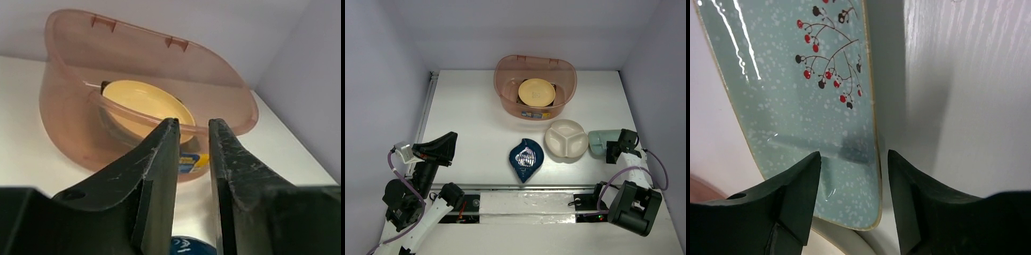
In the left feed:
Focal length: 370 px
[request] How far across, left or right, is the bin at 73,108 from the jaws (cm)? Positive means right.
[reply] -19.1
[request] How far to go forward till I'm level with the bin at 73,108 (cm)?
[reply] 23.5
